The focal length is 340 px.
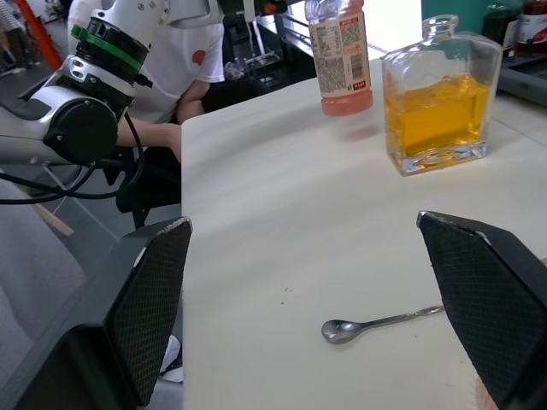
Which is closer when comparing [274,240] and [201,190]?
[274,240]

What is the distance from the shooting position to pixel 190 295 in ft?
0.977

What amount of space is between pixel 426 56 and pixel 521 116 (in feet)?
0.556

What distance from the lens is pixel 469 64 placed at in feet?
0.975

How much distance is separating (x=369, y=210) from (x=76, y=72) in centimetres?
32.2

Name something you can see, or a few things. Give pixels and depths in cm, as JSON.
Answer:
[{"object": "person", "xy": [180, 60], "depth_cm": 93.1}]

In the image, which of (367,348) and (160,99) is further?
(160,99)

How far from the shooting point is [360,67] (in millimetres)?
374

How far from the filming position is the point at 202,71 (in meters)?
0.966

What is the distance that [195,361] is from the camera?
0.250 meters

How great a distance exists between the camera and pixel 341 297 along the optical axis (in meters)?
0.264

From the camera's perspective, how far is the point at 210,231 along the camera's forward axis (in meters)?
0.357

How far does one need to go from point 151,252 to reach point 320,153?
1.226 feet

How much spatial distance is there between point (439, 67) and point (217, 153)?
30.1cm

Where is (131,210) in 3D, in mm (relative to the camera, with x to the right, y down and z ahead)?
(-462, 24, 1078)

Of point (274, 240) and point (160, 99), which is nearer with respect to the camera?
point (274, 240)

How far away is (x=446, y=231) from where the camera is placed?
8.7cm

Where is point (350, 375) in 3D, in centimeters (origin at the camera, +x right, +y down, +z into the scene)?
(5.0, 11.3, 21.9)
